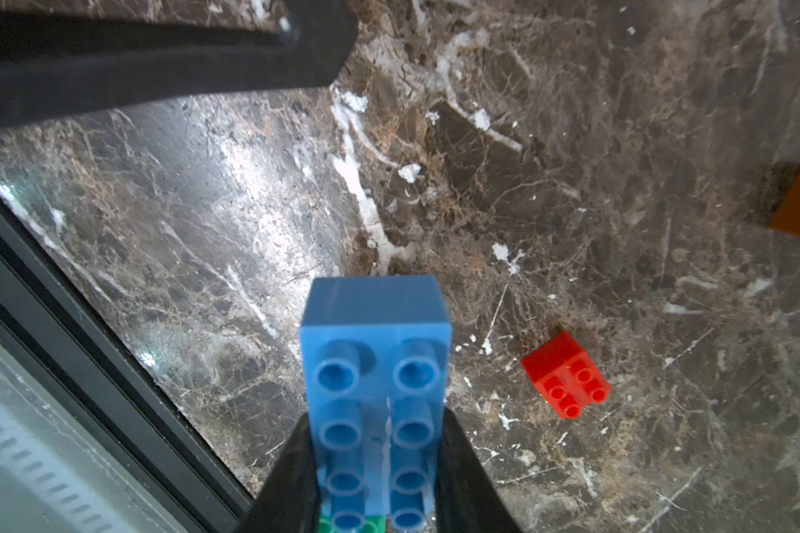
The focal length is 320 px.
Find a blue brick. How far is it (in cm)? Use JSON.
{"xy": [376, 326], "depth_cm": 6.7}
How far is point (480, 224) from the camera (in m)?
0.165
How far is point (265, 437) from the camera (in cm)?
21.2
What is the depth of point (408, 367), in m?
0.071
